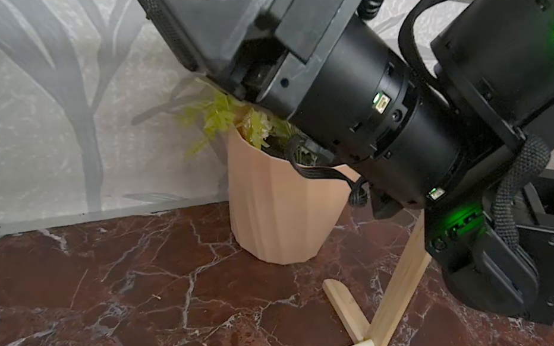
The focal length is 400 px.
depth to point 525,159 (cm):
17.2
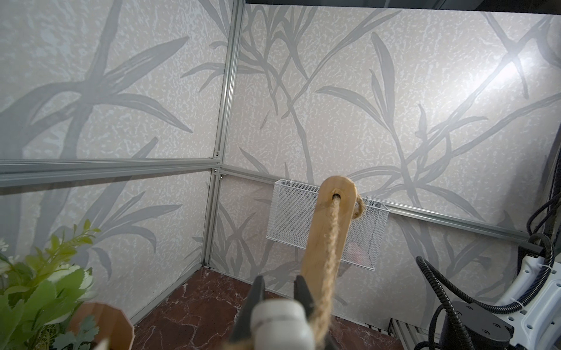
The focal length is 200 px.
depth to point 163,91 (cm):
50.0
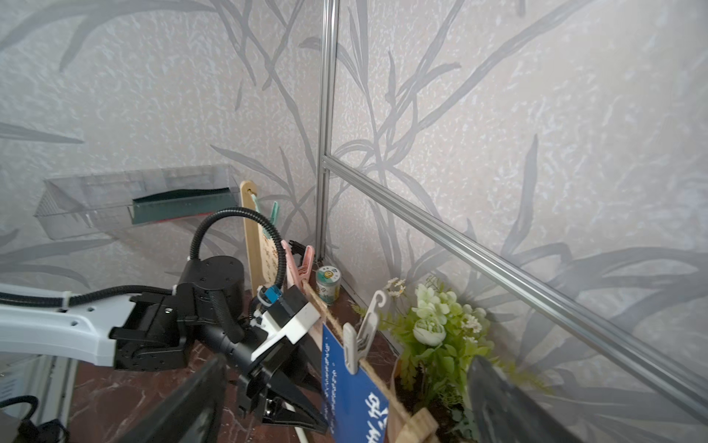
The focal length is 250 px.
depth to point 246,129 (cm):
68.4
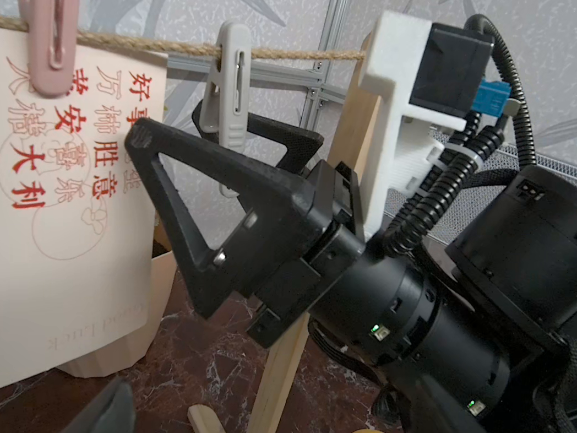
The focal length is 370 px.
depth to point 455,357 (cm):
18.6
